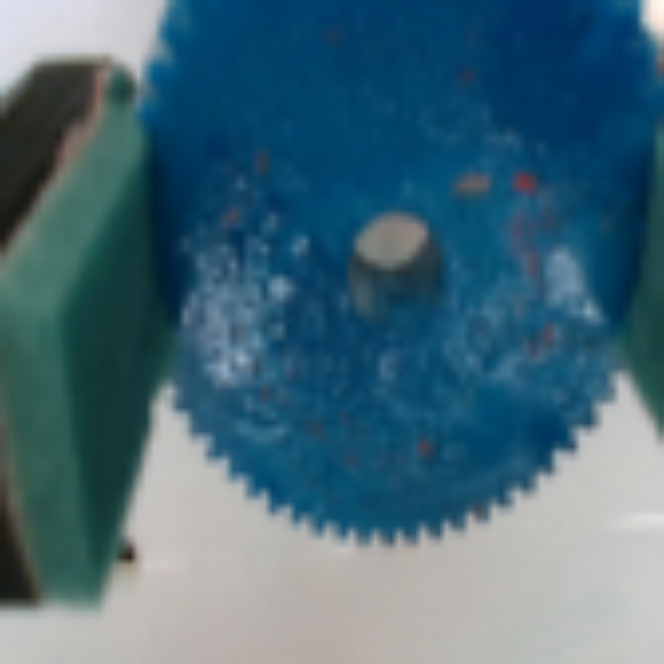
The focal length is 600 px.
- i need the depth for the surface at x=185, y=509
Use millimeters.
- About 356 millimeters.
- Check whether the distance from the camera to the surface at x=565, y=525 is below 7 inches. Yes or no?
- No.
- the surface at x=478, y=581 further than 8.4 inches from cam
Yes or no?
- Yes.
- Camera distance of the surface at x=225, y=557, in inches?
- Maybe 14.6 inches.
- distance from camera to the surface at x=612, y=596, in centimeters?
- Maybe 39.9 centimeters.
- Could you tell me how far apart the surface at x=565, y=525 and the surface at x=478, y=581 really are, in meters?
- roughly 0.071 meters
